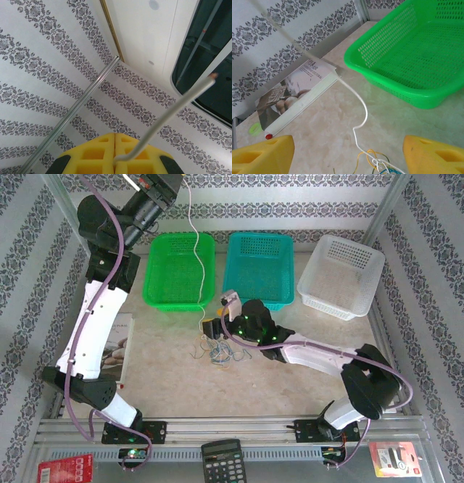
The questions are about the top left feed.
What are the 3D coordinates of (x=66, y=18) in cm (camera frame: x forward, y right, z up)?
(50.2, -16.7, 24.7)

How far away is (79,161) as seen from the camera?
60 mm

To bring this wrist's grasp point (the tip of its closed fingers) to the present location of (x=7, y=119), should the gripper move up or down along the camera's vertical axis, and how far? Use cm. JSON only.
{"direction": "down", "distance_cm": 8.9}

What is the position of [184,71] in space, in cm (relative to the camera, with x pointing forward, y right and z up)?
(282.1, 140.7, 32.3)

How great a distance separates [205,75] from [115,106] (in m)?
2.006

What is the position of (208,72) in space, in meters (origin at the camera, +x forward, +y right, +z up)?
(2.106, 1.417, 0.231)

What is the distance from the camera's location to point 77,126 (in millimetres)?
829

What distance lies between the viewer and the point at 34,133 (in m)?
0.718

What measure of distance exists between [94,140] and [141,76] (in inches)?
30.69

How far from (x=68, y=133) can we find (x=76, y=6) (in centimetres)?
65.6

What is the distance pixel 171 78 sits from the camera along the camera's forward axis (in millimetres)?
3163

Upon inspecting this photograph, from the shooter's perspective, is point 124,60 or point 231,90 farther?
point 124,60

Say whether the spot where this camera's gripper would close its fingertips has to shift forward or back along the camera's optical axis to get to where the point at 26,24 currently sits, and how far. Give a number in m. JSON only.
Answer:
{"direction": "forward", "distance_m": 0.319}

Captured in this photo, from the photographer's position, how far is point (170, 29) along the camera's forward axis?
1970 mm

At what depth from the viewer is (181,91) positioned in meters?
3.571

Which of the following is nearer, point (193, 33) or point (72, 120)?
point (72, 120)

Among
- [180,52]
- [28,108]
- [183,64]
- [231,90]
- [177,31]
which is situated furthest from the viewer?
[231,90]

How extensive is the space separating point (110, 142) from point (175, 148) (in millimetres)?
727

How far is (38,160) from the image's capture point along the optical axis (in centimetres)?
81.8

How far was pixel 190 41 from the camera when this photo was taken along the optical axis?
2.114m

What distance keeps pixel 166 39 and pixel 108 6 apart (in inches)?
44.98

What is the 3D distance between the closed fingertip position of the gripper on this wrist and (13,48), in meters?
0.471

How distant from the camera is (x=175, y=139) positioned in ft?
2.283

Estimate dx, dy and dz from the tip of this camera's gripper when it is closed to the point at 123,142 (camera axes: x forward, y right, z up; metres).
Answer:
(-0.016, 0.005, 0.005)

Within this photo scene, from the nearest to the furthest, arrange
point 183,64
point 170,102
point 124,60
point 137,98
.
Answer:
point 170,102
point 137,98
point 183,64
point 124,60

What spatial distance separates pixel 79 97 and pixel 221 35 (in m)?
1.976

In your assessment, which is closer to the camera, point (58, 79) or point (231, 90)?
point (58, 79)
